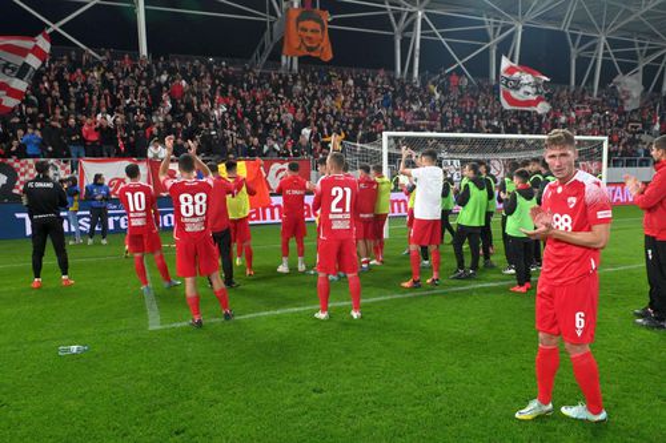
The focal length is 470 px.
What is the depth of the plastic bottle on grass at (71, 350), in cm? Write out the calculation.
Edges: (57, 351), (88, 348)
Actual size ~ 35.0 cm
Size in pixels = sqrt((88 - 57)**2 + (351 - 348)**2) = 31 px
Depth = focal length * actual size / size in pixels = 470 * 35.0 / 31 = 530.6 cm
